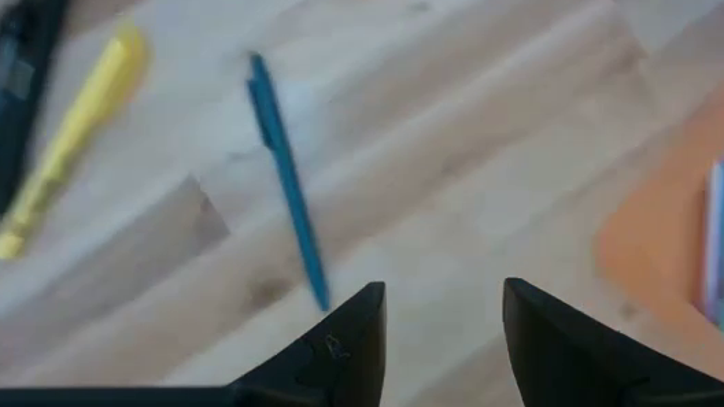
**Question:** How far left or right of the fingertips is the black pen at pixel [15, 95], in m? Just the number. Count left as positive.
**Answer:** 0.207

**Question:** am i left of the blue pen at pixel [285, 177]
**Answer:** no

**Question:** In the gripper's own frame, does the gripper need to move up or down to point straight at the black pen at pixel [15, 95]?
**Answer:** up

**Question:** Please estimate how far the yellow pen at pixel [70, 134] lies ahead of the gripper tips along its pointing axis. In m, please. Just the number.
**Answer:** 0.130

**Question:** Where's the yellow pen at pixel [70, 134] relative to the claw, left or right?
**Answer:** left

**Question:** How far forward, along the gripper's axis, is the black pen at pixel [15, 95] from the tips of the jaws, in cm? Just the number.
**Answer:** 13.5

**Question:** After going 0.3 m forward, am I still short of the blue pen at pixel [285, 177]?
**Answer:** no

